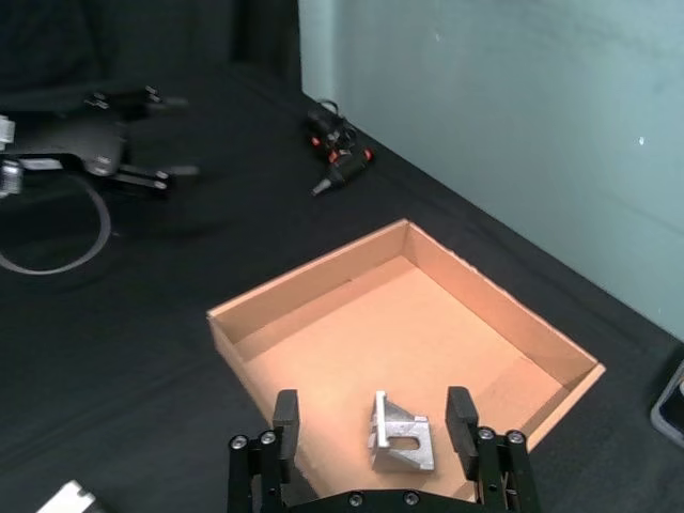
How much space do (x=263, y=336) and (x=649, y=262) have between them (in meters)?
0.597

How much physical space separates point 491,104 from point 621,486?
635 millimetres

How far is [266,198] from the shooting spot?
47.7 centimetres

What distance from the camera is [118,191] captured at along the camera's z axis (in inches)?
12.89

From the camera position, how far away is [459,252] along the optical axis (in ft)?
1.422

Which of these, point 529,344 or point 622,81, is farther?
point 622,81

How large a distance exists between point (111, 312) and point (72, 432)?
10.0cm

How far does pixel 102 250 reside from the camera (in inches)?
15.43

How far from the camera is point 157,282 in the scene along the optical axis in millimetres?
370

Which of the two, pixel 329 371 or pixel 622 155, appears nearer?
pixel 329 371

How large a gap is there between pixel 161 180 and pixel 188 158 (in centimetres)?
21.4

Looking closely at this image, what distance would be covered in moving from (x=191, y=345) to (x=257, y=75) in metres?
0.578

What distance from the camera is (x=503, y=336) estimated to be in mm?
356

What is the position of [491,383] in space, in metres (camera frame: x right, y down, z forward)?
(0.116, 0.097, 0.323)

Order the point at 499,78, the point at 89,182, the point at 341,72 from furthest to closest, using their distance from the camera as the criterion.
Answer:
1. the point at 341,72
2. the point at 499,78
3. the point at 89,182

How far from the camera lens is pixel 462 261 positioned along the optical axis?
36.6cm

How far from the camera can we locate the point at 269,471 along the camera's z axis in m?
0.126

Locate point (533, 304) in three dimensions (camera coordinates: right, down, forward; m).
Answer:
(0.179, 0.043, 0.390)

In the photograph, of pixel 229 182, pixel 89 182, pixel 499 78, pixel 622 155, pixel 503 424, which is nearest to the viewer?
pixel 503 424

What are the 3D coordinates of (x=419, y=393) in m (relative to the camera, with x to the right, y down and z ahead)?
(0.058, 0.101, 0.311)

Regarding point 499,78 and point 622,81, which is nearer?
point 622,81

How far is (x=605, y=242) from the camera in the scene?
66.6 cm

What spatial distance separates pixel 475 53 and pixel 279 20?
426 millimetres
